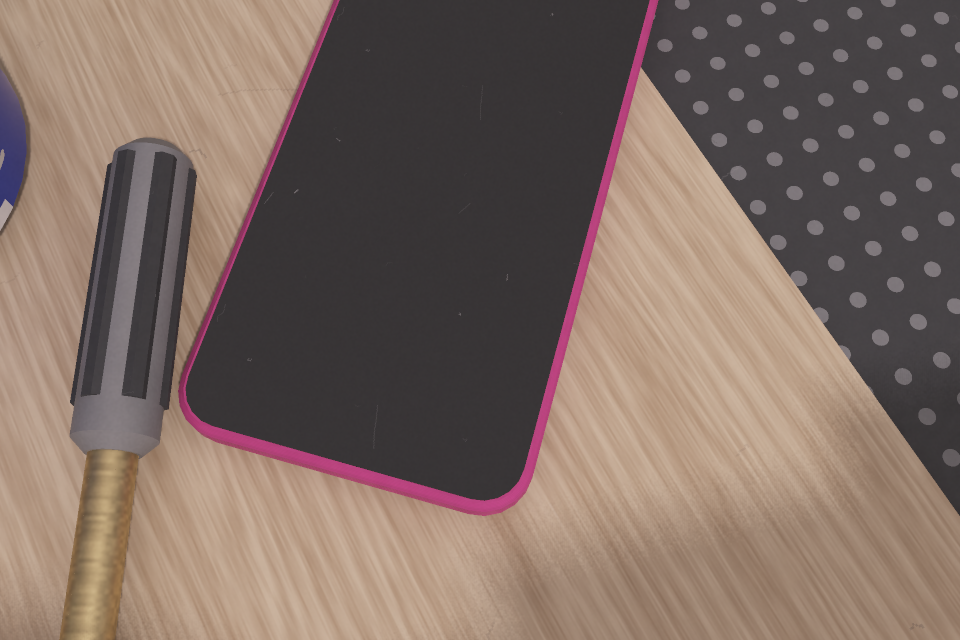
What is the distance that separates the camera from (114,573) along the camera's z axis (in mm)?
181

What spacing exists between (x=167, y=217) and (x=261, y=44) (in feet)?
0.190

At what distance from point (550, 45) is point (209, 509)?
0.129 meters

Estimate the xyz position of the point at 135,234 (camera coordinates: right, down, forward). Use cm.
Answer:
(-7.1, -1.8, 19.9)

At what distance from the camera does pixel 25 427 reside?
20.3cm

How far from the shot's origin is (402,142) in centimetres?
21.7

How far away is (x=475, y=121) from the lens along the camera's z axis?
219mm

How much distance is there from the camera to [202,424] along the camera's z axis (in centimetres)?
19.5

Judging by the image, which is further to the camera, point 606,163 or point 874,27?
point 874,27

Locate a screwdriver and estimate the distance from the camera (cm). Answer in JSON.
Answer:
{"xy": [125, 364], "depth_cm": 18.9}

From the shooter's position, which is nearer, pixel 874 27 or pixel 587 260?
pixel 587 260

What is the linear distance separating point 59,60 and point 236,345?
0.092 metres

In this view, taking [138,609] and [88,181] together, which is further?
[88,181]

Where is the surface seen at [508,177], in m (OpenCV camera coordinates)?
(0.006, -0.032, 0.214)

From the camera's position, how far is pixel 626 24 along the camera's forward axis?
22.8 centimetres

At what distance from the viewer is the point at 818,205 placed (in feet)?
0.730

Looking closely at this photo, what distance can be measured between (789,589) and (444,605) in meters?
0.069

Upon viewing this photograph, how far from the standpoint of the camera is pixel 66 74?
23.3 centimetres
